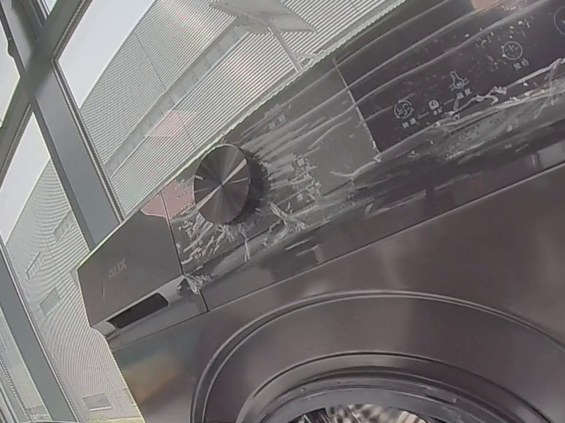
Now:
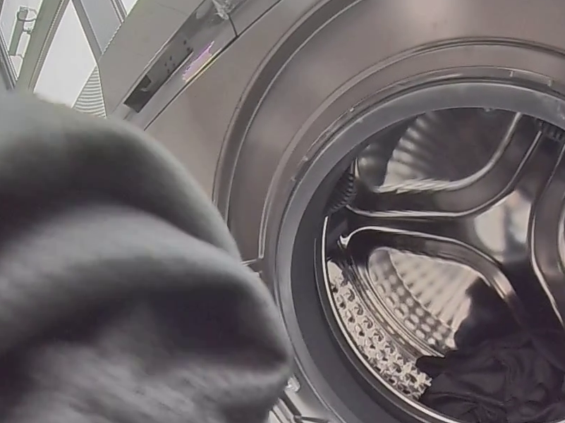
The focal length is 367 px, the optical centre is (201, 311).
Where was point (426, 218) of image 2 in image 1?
hidden
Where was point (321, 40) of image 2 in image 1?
[277, 333]
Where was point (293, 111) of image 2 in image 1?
[255, 374]
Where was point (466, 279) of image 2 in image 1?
[408, 422]
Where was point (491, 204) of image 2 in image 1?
hidden
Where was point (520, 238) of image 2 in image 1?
hidden
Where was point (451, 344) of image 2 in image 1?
out of view
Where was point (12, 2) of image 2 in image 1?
out of view
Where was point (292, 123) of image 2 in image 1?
[254, 382]
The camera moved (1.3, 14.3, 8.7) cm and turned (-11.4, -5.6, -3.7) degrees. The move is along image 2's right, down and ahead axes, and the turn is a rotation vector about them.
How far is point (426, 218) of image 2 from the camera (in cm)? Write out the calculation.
Match in image 1: hidden, so can't triangulate
Estimated depth ≈ 45.5 cm
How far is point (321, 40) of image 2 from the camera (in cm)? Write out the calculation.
Match in image 1: (277, 333)
Lens distortion: too large to triangulate
Estimated depth ≈ 20.1 cm
